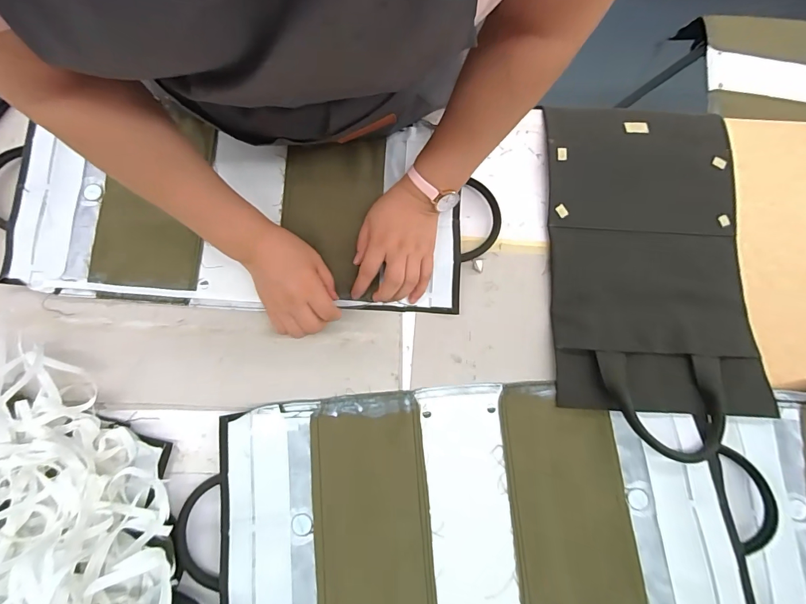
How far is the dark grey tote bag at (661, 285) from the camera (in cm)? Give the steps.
Edge pixels: (647, 112), (670, 457)
True size ≈ 40.8 cm
Apparent size = √((670 - 647)² + (457 - 112)²) = 346 px
Focal length ≈ 390 px
Distance = focal length · true size / apparent size = 390 · 40.8 / 346 = 46.0 cm
